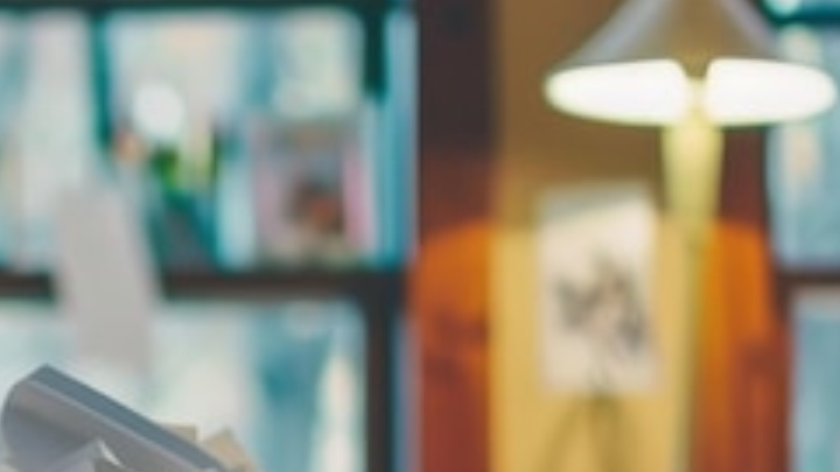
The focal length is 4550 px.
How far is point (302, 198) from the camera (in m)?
3.788
